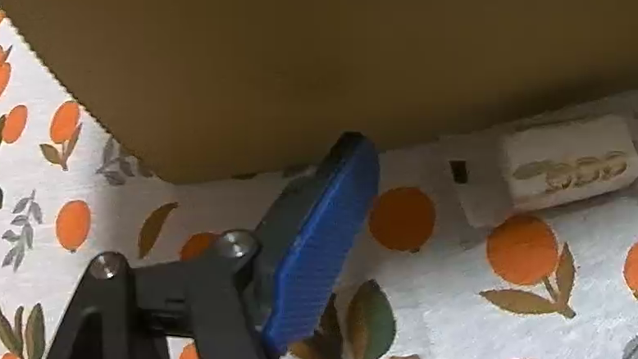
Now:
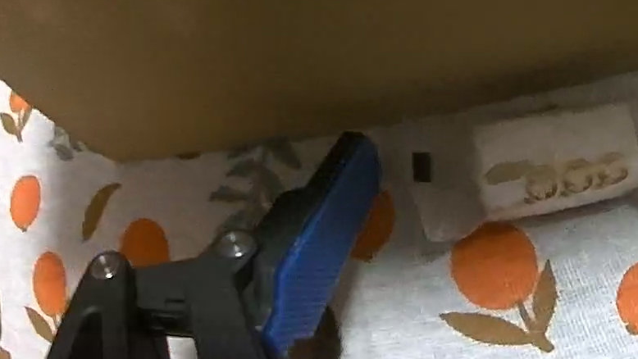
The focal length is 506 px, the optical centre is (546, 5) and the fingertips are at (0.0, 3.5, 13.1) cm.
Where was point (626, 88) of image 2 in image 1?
[623, 104]
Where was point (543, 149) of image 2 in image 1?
[559, 150]
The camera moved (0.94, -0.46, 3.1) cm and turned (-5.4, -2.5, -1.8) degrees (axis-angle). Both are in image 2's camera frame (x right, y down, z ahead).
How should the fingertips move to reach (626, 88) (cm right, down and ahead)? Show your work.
Match in image 1: (623, 104)
Lens distortion: small
Corrected for the turn = (623, 104) rotated by (5.4, 2.5, 1.8) degrees = (642, 58)
Disparity in y = 58 − 88 = -30 px
Pixels from centre = 58 − 5 = 53 px
Depth = (focal length × move down − pixels from centre × move ahead) ÷ disparity = (506 × (-0.46) − 53 × 3.1) ÷ (-30) = (-232.76 − 164.3) ÷ (-30) = -397.06 ÷ (-30) = 13.2 cm
Right of the camera = (x − centre x) × depth ÷ focal length = (626 − 546) × 13.2 ÷ 506 = 2.1 cm
Down from the camera = (y − centre y) × depth ÷ focal length = (88 − 5) × 13.2 ÷ 506 = 2.2 cm
From the fingertips = (right, down, depth) − fingertips = (2.1, 2.2, 13.2) − (0.0, 3.5, 13.1) = (2.1, -1.3, 0.1) cm
Would closing now pinch that exact spot? maybe
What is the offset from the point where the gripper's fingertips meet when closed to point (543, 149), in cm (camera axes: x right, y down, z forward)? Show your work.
Match in image 1: (559, 150)
Lens distortion: small
Corrected for the turn = (559, 150) rotated by (5.4, 2.5, 1.8) degrees = (577, 100)
Disparity in y = 100 − 149 = -49 px
Pixels from centre = 100 − 5 = 95 px
Depth = (focal length × move down − pixels from centre × move ahead) ÷ disparity = (506 × (-0.46) − 95 × 3.1) ÷ (-49) = (-232.76 − 294.5) ÷ (-49) = -527.26 ÷ (-49) = 10.8 cm
Right of the camera = (x − centre x) × depth ÷ focal length = (543 − 546) × 10.8 ÷ 506 = -0.1 cm
Down from the camera = (y − centre y) × depth ÷ focal length = (149 − 5) × 10.8 ÷ 506 = 3.1 cm
From the fingertips = (right, down, depth) − fingertips = (-0.1, 3.1, 10.8) − (0.0, 3.5, 13.1) = (-0.1, -0.4, -2.3) cm
Would closing now pinch that exact spot? yes
